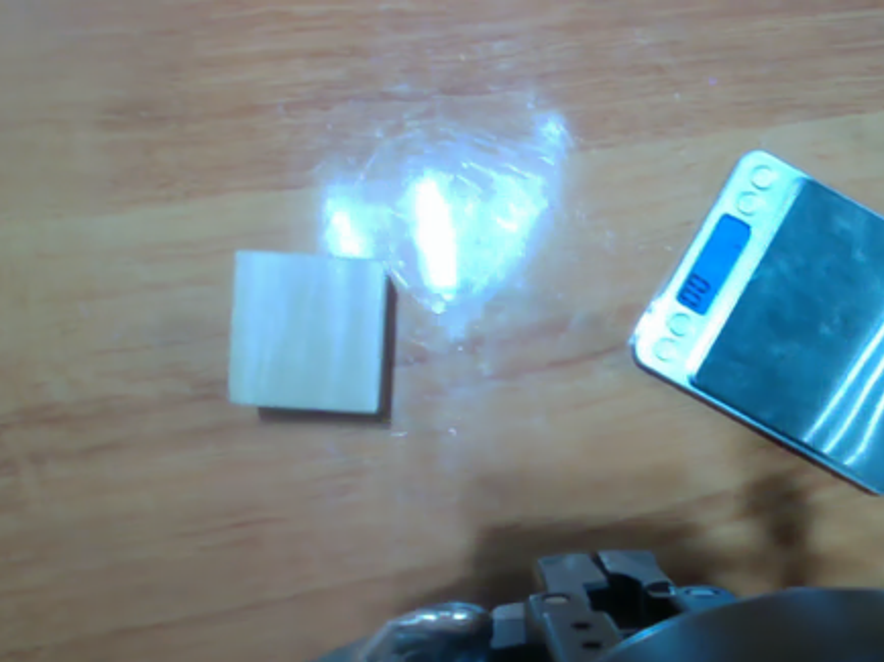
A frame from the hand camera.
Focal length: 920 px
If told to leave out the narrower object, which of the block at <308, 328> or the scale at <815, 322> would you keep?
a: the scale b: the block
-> a
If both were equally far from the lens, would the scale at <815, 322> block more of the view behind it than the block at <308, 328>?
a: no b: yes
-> b
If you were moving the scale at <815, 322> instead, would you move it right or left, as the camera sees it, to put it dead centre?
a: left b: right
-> a
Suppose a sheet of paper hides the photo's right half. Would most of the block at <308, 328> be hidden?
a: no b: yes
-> a
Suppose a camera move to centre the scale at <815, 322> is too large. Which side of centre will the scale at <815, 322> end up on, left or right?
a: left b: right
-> a
